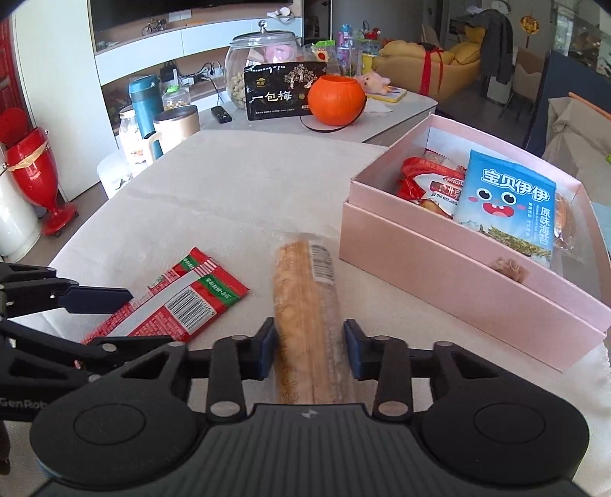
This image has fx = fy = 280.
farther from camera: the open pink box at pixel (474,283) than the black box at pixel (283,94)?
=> No
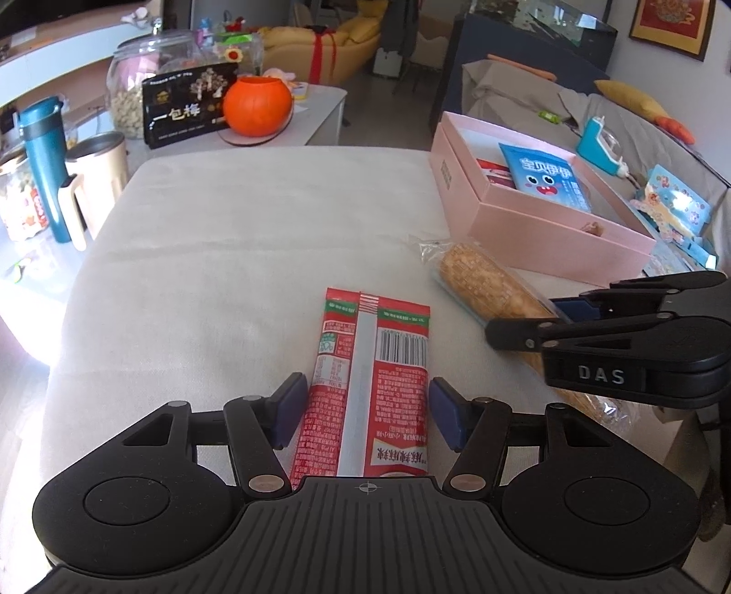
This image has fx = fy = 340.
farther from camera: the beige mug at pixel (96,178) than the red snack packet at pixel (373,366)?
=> Yes
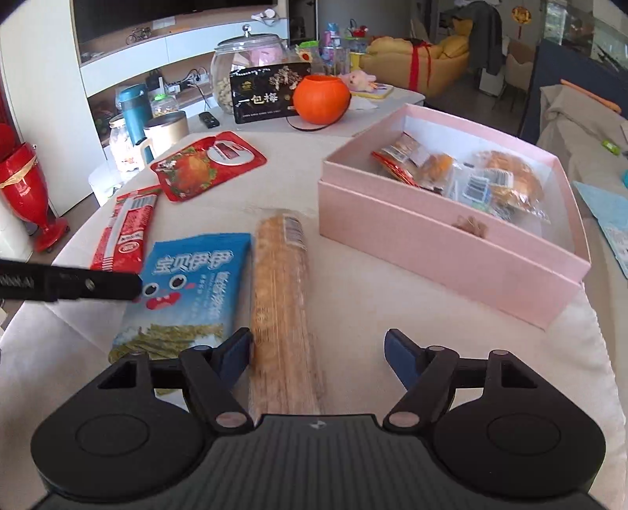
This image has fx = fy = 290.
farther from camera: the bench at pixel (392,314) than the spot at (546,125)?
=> No
